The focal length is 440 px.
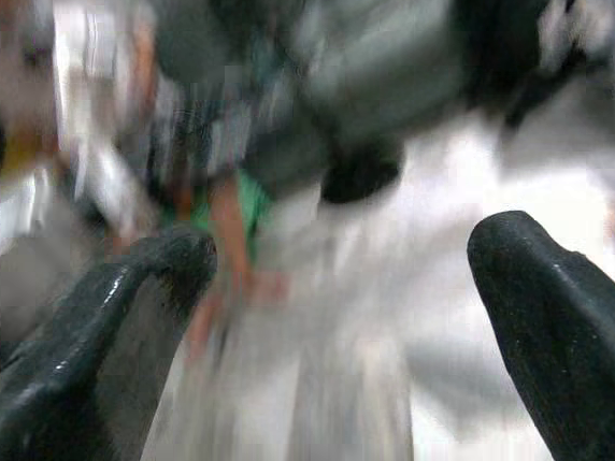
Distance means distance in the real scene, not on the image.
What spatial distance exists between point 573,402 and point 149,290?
2.87 inches

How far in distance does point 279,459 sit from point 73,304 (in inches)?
38.86

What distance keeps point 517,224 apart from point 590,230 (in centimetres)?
101.4

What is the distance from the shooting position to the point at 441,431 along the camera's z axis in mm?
827

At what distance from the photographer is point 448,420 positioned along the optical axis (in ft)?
2.73

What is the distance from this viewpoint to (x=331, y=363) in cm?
104.2

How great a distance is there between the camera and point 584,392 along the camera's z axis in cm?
6.7

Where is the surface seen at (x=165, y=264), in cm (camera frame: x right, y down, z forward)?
(-2.6, 0.6, 7.9)

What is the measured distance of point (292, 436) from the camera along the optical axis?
3.126 ft

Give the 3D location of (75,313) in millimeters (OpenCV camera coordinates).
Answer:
(-34, 12, 64)

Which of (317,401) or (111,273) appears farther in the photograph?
(317,401)

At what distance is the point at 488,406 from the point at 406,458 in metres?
0.18

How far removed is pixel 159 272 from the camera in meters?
0.08

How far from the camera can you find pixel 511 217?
8.9cm

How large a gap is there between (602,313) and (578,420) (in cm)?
2.0

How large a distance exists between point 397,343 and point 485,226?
37.08 inches

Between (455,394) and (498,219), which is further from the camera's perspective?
(455,394)

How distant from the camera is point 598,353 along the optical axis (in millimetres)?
61

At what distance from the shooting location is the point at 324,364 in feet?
3.45

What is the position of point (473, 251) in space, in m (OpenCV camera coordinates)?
(0.038, 0.005, 0.099)

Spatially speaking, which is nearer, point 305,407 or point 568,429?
point 568,429
